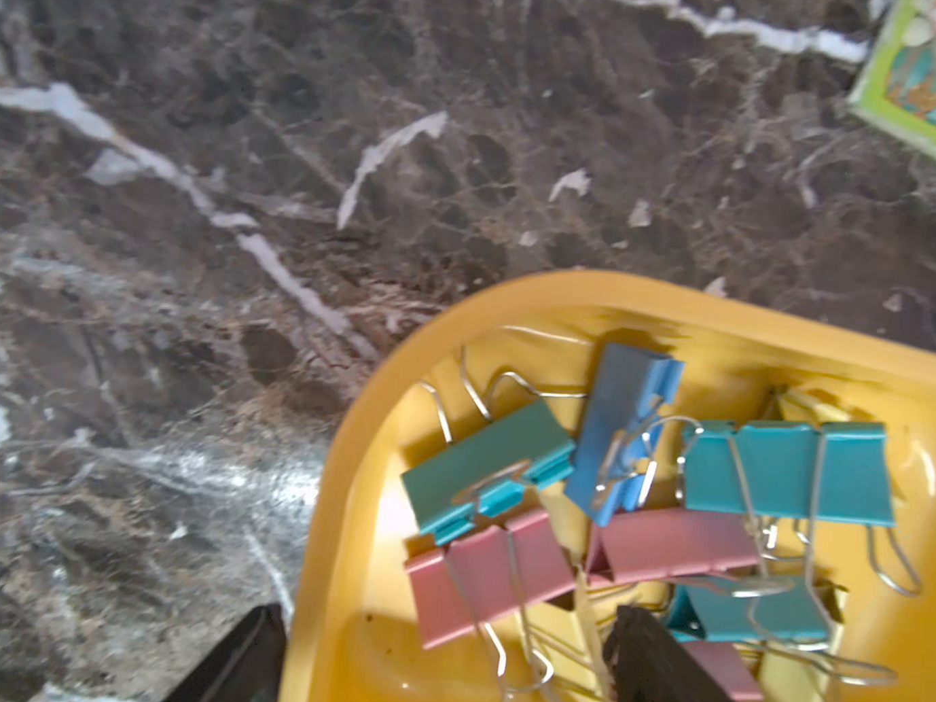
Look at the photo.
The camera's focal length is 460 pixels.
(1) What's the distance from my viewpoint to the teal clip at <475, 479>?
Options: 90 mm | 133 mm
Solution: 133 mm
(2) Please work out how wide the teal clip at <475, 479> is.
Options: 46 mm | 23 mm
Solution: 23 mm
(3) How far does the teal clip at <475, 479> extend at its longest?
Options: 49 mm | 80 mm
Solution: 49 mm
